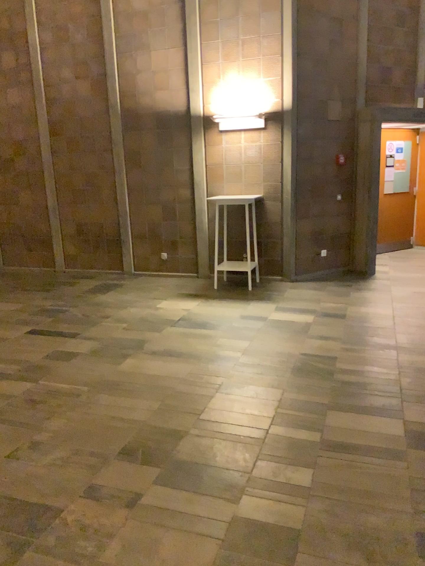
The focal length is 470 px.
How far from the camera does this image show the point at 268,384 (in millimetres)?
3373

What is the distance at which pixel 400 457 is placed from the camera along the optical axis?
2467 millimetres

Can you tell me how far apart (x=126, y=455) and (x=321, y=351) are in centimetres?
198

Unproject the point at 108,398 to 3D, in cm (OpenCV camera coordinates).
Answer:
(-71, 83, 323)

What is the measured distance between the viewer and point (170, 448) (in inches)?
103

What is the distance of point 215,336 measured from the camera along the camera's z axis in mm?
4383

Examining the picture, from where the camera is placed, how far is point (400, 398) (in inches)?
122

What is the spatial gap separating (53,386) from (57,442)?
0.78 meters

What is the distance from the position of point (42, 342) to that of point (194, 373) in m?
1.63

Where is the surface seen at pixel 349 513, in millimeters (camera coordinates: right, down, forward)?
(618, 1058, 2104)

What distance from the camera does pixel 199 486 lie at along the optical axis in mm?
2309

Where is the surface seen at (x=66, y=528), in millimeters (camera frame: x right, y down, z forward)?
(-635, 1102, 2057)

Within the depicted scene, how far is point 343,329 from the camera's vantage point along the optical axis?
175 inches

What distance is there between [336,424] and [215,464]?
0.81 meters

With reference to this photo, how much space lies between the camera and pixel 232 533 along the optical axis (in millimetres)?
2008

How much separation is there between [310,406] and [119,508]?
1393 millimetres

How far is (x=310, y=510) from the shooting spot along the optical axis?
2.12 meters
